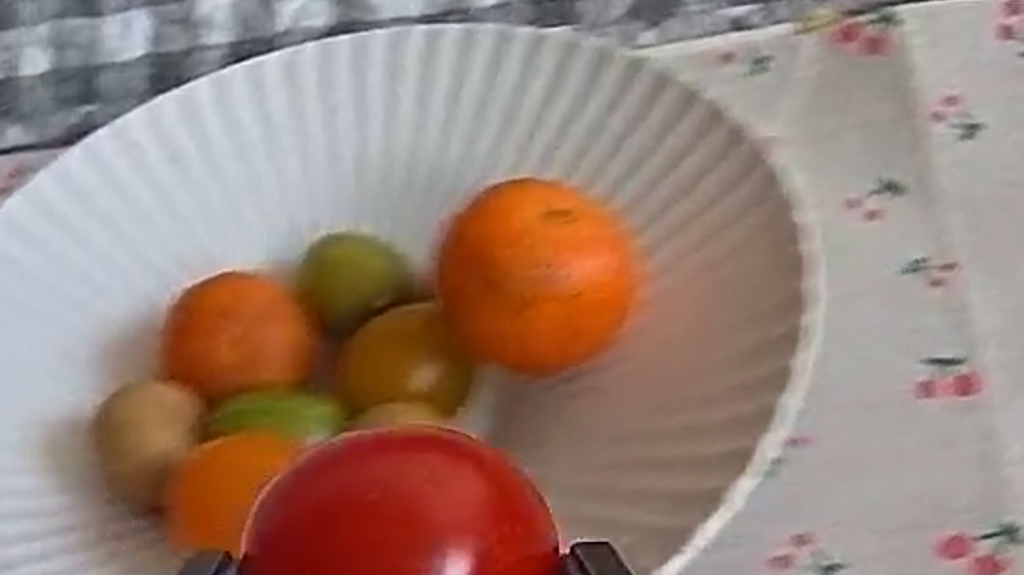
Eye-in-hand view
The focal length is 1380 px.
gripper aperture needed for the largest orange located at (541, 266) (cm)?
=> I'd put it at 4.1 centimeters.
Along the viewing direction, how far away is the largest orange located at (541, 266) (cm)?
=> About 27.5 centimeters.
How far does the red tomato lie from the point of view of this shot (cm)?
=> Its depth is about 12.8 centimeters.
